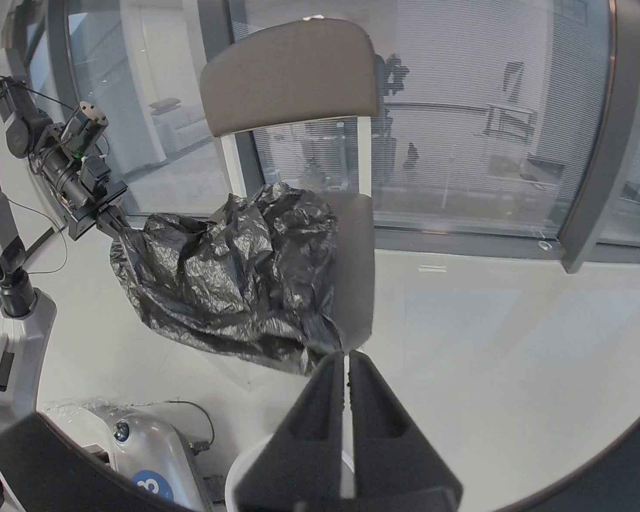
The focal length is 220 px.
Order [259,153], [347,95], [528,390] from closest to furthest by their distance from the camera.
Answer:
1. [347,95]
2. [528,390]
3. [259,153]

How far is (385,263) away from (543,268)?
0.74m

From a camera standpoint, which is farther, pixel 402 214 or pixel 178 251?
pixel 402 214

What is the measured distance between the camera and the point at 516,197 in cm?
70.5

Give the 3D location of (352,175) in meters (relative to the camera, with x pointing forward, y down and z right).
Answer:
(0.883, -0.329, 0.130)

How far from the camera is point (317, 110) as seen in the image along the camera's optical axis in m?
0.39

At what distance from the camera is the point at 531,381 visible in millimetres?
449

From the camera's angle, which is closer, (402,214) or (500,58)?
(500,58)

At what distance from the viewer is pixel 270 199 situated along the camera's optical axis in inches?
13.41

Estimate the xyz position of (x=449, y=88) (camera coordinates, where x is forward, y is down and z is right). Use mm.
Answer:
(556, -559, 428)

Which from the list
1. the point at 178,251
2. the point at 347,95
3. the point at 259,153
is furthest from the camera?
the point at 259,153

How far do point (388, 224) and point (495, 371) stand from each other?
2.315ft

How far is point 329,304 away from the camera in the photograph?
245 millimetres

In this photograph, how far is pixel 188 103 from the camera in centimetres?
83.7

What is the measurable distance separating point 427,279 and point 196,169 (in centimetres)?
124.0

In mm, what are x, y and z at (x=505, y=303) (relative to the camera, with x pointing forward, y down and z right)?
(661, 189, 676)

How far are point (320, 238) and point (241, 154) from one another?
2.386 ft

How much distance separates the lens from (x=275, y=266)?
0.914 ft

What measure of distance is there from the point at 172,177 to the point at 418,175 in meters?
1.33

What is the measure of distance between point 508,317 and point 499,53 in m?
0.91

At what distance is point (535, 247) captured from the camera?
0.74 meters

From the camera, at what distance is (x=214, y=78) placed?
0.38 meters

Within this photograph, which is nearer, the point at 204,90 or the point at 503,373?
the point at 204,90
